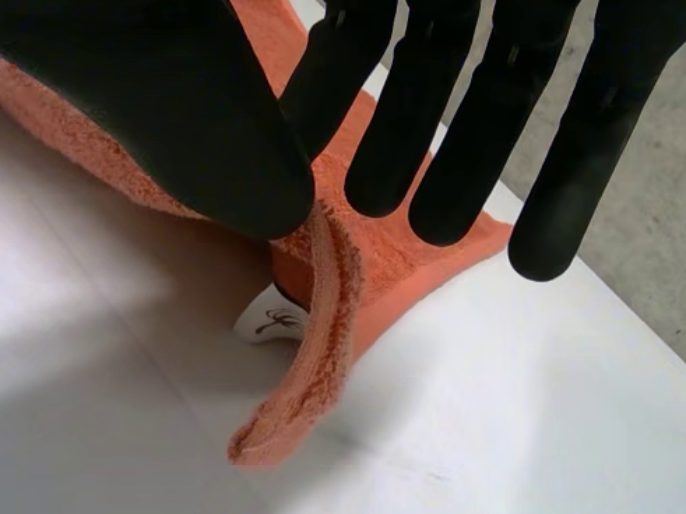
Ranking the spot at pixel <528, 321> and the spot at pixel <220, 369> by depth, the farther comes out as the spot at pixel <528, 321>.
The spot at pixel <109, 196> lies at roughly 209 mm from the camera.
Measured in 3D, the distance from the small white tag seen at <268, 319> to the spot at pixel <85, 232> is 68 mm.
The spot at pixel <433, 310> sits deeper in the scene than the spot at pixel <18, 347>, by 144 mm.
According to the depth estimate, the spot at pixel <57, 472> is 133 mm from the camera.
